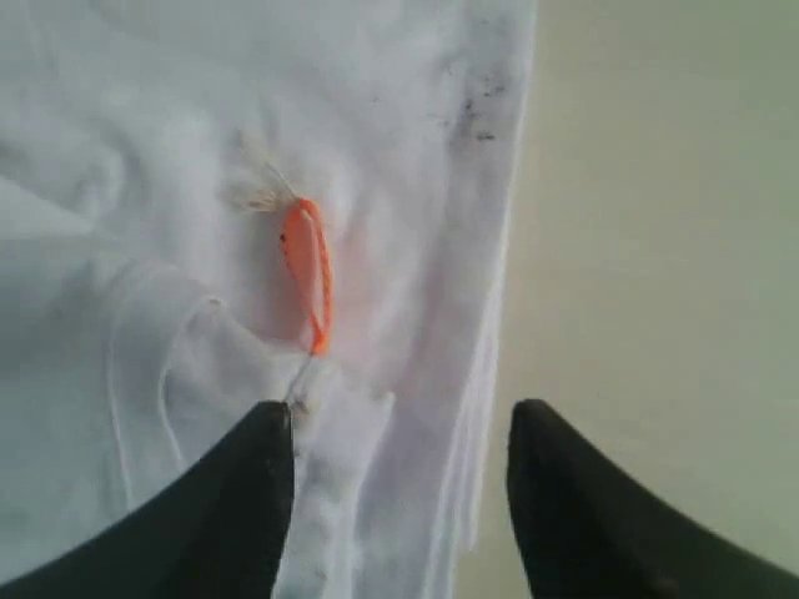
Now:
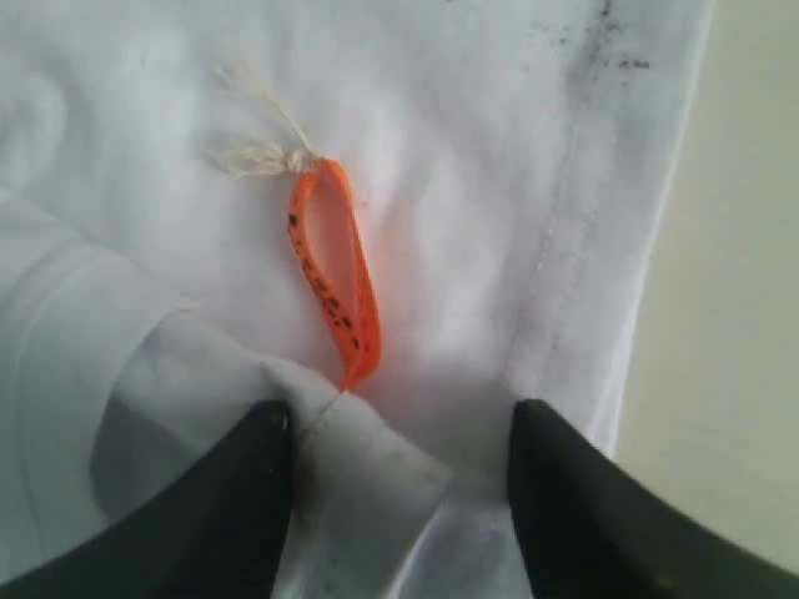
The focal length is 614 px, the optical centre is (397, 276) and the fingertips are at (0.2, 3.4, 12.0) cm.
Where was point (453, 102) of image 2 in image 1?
[383, 159]
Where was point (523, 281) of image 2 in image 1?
[433, 270]
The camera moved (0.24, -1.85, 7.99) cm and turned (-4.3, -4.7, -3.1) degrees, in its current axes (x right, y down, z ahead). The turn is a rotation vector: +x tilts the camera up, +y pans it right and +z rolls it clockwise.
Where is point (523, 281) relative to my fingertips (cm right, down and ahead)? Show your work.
In image 1: (433, 270)
Lens distortion: small
Without the rotation = (433, 270) rotated by (4.3, 4.7, 3.1) degrees = (486, 227)
Parallax in y = 227 − 281 = -54 px
Pixels from centre = 227 − 276 = -49 px
Depth = (focal length × move down − pixels from centre × move ahead) / parallax = (614 × (-1.85) − (-49) × 7.99) / (-54) = (-1135.9 − (-391.51)) / (-54) = -744.39 / (-54) = 13.8 cm
Right of the camera = (x − centre x) × depth / focal length = (523 − 397) × 13.8 / 614 = 2.8 cm
Down from the camera = (y − centre y) × depth / focal length = (281 − 276) × 13.8 / 614 = 0.1 cm
Offset = (right, down, depth) − fingertips = (2.8, 0.1, 13.8) − (0.2, 3.4, 12.0) = (2.6, -3.3, 1.8) cm
Would closing now pinch that exact spot? no
